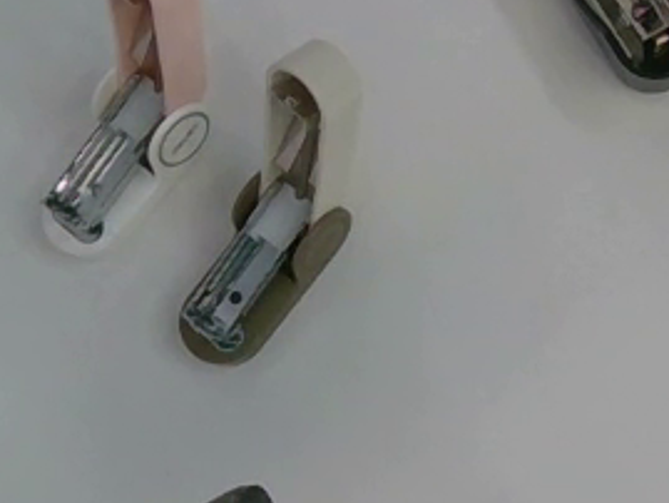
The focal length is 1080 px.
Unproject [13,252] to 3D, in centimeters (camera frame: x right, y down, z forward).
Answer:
(-10.2, 0.2, 39.4)

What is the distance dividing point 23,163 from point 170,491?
122mm

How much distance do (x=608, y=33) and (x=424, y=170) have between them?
74 millimetres

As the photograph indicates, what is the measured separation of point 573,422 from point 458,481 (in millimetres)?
41

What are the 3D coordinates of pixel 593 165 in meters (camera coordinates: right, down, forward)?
(0.083, -0.029, 0.345)

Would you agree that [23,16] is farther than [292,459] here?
Yes

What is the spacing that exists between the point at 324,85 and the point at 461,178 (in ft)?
0.228

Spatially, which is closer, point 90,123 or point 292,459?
point 292,459

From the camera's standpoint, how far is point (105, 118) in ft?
1.234

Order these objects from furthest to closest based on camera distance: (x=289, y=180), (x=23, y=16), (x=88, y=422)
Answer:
(x=23, y=16) → (x=88, y=422) → (x=289, y=180)

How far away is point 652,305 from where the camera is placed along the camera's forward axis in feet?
1.083

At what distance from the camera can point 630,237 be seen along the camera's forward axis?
337mm

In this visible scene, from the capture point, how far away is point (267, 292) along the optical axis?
1.167 ft

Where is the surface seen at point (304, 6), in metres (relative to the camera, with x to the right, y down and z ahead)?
(-0.007, -0.081, 0.385)

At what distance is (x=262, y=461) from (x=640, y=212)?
0.477ft

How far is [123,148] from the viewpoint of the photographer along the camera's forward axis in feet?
1.216

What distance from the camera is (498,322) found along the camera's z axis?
0.343 m

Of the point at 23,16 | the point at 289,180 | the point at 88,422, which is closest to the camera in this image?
the point at 289,180

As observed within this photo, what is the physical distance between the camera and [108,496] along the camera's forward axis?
367 millimetres

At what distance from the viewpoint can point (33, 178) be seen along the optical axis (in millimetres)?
398

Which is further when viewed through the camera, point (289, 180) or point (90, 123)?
point (90, 123)

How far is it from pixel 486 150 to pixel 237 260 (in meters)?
0.086

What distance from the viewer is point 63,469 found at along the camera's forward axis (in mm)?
373
